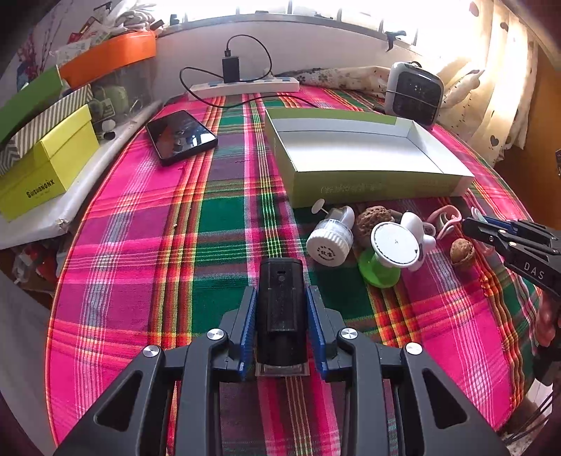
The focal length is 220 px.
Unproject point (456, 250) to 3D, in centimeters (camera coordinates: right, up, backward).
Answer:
(14.5, -1.0, -13.4)

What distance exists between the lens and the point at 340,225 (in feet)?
0.438

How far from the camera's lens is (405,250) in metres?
0.115

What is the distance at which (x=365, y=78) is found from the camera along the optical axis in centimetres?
43.3

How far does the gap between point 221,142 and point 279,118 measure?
0.268ft

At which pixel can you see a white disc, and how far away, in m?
(389, 253), 0.114 m

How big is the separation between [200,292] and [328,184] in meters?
0.120

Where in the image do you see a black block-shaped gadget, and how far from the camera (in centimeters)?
(280, 295), 11.2 centimeters

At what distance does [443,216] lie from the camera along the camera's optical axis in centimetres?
16.3

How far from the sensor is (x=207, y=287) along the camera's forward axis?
5.18 inches

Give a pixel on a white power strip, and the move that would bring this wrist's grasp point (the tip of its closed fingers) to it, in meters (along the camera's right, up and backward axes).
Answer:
[245, 87], offset (-0.077, 0.371, -0.263)

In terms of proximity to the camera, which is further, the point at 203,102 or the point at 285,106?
the point at 203,102

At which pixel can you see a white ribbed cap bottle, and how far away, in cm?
[329,239], 12.6 cm

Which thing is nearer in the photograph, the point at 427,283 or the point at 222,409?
the point at 222,409

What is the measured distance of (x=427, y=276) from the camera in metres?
0.139

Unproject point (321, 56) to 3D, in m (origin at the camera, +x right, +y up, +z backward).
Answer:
(0.115, 0.510, -0.440)

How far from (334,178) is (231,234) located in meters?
0.088

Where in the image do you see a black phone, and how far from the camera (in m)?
(180,134), 0.244 m

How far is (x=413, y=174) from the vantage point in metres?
0.165

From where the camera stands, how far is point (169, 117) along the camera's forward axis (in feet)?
0.931

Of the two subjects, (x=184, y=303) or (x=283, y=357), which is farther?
(x=184, y=303)

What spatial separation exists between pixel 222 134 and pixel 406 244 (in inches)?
10.03
